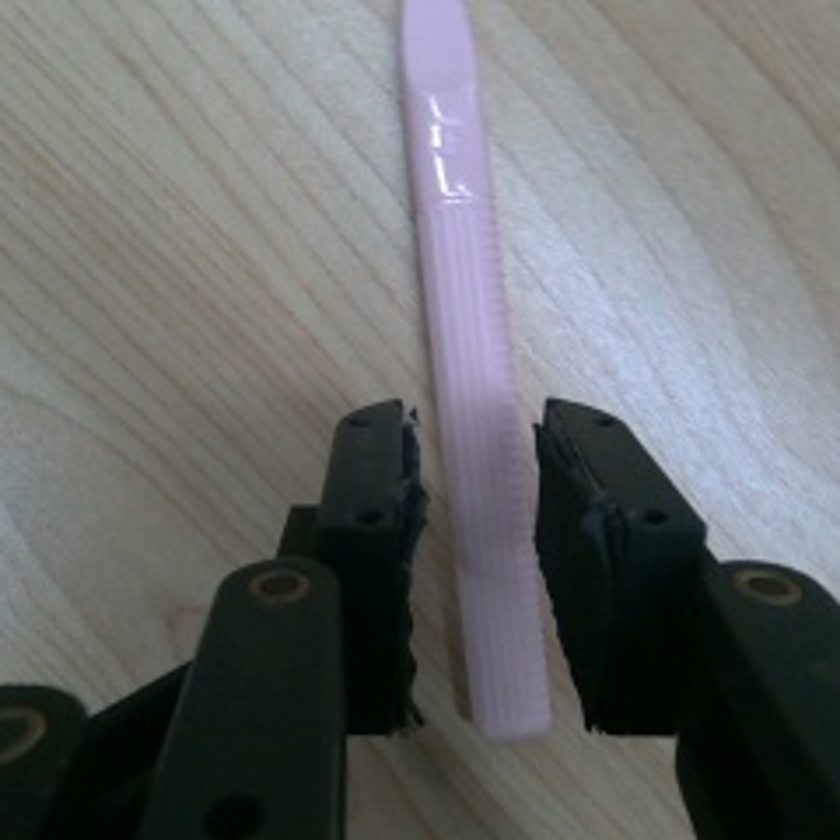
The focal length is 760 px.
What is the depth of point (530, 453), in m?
0.127
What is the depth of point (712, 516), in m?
0.127
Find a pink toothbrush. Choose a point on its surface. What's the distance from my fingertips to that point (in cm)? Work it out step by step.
Where the fingertips would meet: at (467, 478), depth ≈ 11.2 cm
Pink toothbrush: at (463, 351), depth ≈ 12.5 cm
Ahead = object depth - fingertip depth = 12.5 - 11.2 = 1.3 cm
Right of the fingertips ≈ 0.0 cm
Down from the fingertips ≈ -2.0 cm
Total distance = √(ahead² + right² + down²) = √(1.3² + 0.0² + (-2.0)²) = 2.4 cm
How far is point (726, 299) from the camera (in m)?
0.126
